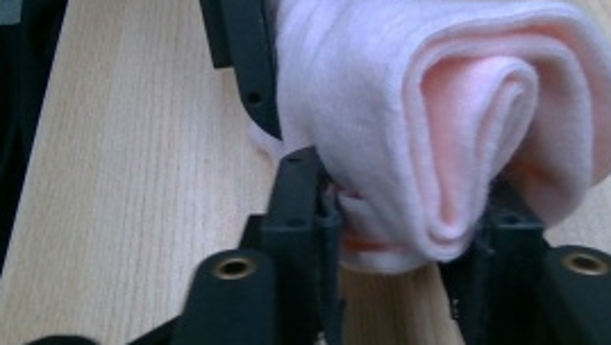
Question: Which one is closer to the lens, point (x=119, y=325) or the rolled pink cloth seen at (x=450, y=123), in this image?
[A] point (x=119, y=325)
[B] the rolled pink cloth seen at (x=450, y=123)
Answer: B

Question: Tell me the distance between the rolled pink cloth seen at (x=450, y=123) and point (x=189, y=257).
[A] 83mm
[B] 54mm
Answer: A

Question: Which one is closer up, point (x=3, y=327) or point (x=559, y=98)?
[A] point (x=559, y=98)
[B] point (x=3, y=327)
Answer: A

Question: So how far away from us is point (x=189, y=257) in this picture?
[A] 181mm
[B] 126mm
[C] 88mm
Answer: B

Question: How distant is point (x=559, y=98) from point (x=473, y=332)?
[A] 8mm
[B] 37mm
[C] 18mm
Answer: B

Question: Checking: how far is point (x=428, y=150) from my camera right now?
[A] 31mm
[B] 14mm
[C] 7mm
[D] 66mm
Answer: D

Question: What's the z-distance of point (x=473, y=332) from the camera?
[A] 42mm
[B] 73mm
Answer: B

